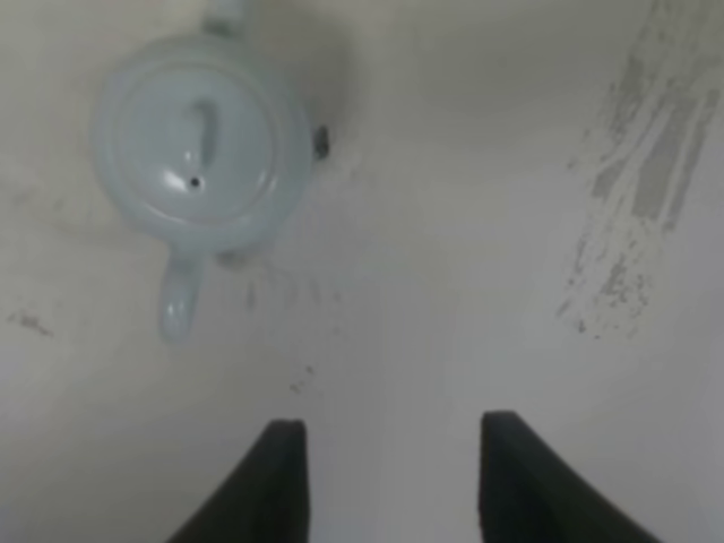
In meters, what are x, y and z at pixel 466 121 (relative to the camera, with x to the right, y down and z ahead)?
(0.044, -0.064, 0.285)

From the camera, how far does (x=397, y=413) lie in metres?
0.303

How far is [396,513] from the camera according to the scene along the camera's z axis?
31.1 centimetres

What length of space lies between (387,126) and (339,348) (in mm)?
96

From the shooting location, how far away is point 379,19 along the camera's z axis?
27.5cm

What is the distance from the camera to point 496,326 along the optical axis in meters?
0.301

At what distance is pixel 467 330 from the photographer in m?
0.300

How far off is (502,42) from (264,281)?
13.9 cm

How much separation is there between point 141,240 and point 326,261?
0.075 meters

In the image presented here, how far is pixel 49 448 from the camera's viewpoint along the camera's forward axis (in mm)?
289

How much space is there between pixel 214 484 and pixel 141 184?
0.148 m

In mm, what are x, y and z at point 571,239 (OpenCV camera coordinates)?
(92, -16, 299)

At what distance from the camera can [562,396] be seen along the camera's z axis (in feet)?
1.018

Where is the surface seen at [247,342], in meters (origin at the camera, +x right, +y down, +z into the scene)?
(-0.049, 0.028, 0.290)

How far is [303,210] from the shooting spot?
28.3 cm

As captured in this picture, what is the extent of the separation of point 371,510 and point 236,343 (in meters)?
0.098

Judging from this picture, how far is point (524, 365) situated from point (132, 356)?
16.9cm

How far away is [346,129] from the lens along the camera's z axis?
11.01 inches
